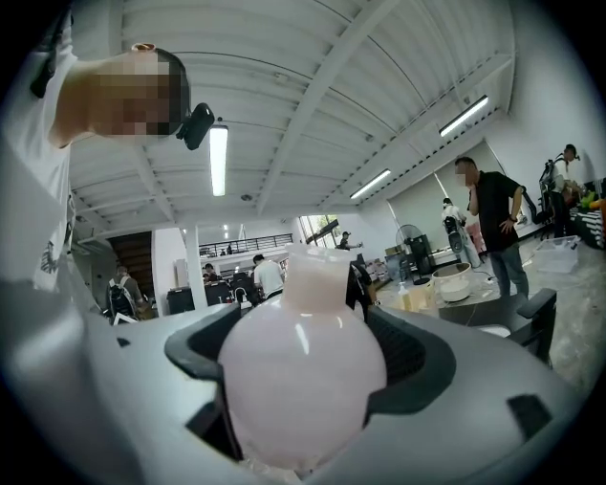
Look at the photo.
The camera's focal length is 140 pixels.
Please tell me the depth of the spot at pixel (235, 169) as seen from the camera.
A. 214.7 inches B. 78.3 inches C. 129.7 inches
B. 78.3 inches

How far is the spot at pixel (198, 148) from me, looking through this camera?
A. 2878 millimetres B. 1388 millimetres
B. 1388 millimetres

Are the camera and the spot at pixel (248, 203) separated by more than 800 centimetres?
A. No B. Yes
A. No

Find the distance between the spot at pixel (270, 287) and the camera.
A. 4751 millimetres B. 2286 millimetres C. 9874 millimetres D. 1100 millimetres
B. 2286 millimetres

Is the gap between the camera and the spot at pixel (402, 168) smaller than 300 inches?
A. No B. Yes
B. Yes

